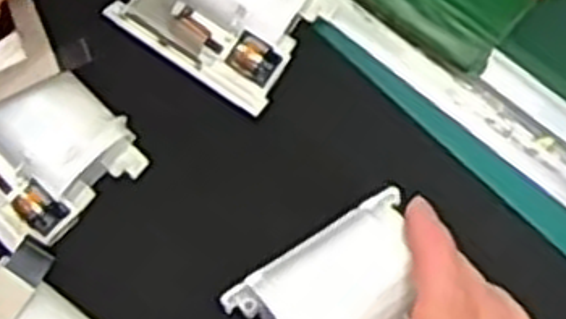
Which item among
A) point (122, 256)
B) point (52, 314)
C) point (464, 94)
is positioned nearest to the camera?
point (52, 314)

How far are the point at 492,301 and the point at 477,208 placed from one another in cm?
7.7

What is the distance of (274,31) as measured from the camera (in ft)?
1.532

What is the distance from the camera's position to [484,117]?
1.669ft

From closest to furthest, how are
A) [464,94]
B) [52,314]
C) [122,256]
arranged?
[52,314] < [122,256] < [464,94]

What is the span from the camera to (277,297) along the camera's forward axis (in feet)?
1.403

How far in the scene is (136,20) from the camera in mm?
473

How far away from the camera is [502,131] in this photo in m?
0.508

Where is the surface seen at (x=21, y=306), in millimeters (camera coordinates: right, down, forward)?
(-99, 56, 411)

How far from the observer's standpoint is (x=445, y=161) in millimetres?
500

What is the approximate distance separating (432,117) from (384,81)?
2.7 centimetres

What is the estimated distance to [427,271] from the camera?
406 mm

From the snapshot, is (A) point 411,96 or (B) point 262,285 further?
(A) point 411,96

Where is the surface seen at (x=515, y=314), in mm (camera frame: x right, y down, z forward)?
(87, 58, 432)

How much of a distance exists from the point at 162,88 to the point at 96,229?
67 millimetres

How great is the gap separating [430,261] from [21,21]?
189 millimetres

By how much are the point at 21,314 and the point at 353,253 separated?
0.129m

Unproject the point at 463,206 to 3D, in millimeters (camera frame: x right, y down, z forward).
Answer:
(78, 20, 496)

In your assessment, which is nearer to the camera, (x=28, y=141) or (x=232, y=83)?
(x=28, y=141)

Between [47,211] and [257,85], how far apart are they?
4.17 inches

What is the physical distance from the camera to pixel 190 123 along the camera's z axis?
478 mm

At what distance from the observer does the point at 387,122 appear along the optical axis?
0.497 metres
